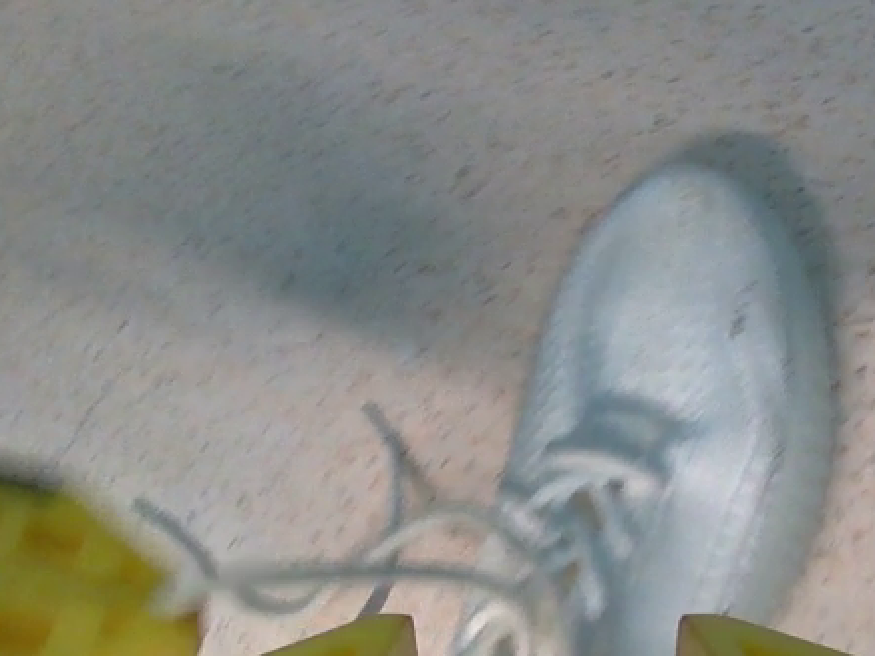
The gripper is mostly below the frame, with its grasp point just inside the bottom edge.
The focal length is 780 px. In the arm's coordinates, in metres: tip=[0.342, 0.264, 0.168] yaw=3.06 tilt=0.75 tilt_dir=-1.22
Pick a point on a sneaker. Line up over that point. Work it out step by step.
Sneaker: pixel (691, 376)
Where the gripper would land: (717, 586)
Error right in the picture ≈ -0.005 m
Error up in the picture ≈ 0.057 m
Picture right, in the arm's axes = (cos(yaw), sin(yaw)) = (cos(3.06), sin(3.06)) = (-0.997, 0.082)
Picture up, in the arm's axes = (-sin(yaw), cos(yaw)) = (-0.082, -0.997)
Move = error right × picture right + error up × picture up = -0.005 × (-0.997, 0.082) + 0.057 × (-0.082, -0.997) = (0.000, -0.057) m
New position = tip + move = (0.342, 0.264) + (0.000, -0.057) = (0.342, 0.207) m
Length of the move = √(0.000² + (-0.057)²) = 0.057 m
Lined up before moving (within 0.02 m)? 0.057 ≥ 0.02, so no
